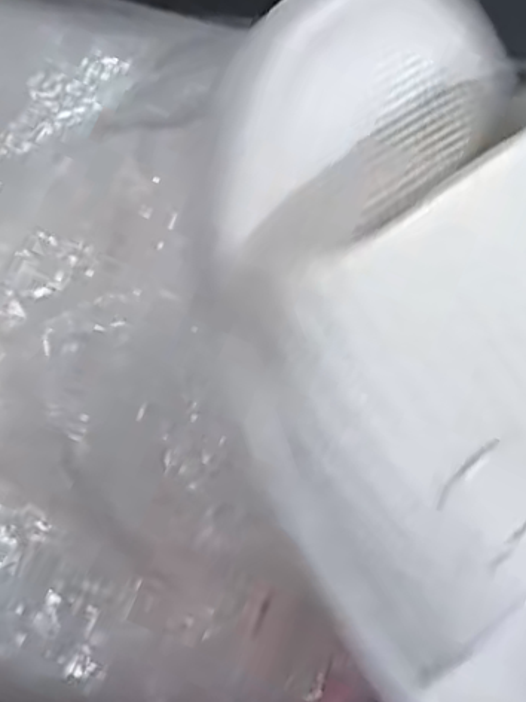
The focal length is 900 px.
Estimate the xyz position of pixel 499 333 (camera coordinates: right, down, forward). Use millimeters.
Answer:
(52, -4, 196)

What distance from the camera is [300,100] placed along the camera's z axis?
0.203 m

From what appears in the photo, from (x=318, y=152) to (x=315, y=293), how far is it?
0.129ft

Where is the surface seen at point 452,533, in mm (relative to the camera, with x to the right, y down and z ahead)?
(41, 38, 198)

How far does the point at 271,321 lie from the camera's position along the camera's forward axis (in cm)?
19.6

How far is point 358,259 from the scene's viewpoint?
19.3cm

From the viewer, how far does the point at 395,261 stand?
0.635 ft

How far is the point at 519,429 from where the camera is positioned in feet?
0.638

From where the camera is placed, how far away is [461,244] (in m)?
0.196

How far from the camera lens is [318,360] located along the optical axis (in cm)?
19.6

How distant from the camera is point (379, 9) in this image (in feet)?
0.683

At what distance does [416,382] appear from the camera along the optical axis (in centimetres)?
19.4

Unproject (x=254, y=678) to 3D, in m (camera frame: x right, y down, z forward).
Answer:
(0.000, 0.119, 0.373)
